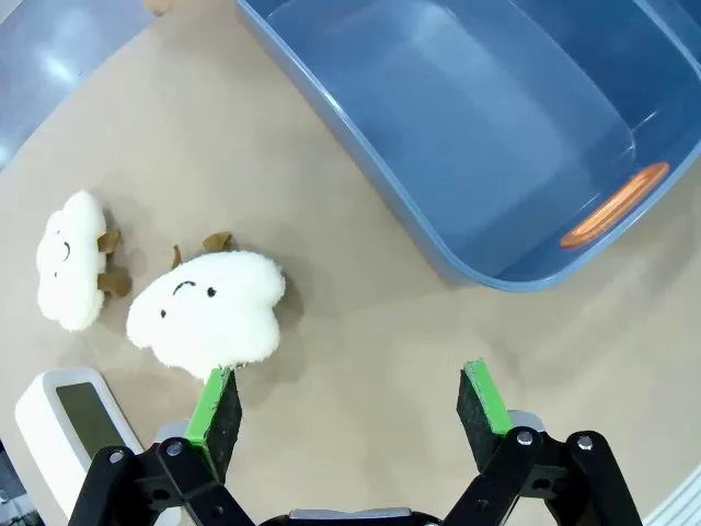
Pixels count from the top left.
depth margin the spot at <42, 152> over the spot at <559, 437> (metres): 0.071
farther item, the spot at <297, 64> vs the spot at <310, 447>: spot at <310, 447>
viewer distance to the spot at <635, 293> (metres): 0.226
